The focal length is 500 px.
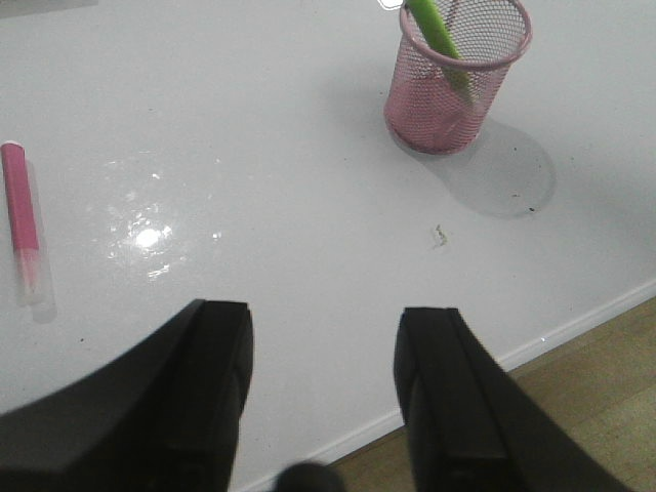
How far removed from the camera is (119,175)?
383 millimetres

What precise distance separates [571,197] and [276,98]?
25.0 centimetres

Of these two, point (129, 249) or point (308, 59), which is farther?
point (308, 59)

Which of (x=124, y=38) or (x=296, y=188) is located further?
(x=124, y=38)

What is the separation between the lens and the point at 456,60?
31.5 cm

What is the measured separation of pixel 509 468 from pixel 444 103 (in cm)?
31.1

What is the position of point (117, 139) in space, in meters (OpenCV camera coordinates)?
(-0.167, -0.066, 0.399)

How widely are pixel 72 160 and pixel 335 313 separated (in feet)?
0.77

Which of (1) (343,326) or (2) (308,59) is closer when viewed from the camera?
(1) (343,326)

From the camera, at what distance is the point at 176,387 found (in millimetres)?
88

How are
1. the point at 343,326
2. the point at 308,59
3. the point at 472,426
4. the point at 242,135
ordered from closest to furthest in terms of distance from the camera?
the point at 472,426, the point at 343,326, the point at 242,135, the point at 308,59

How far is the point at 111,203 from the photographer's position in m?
0.37

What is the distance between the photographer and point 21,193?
14.11 inches

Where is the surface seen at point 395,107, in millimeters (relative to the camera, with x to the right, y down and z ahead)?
(52, -92, 397)

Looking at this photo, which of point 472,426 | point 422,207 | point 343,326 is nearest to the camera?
point 472,426

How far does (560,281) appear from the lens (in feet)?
1.18

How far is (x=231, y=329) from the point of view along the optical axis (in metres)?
0.10

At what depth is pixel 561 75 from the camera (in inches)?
17.87

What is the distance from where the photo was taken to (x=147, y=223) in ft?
1.20

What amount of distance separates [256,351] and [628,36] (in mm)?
451

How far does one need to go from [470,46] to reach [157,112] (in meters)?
0.25

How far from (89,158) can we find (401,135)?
244 mm

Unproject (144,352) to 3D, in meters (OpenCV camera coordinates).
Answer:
(-0.033, 0.023, 0.090)
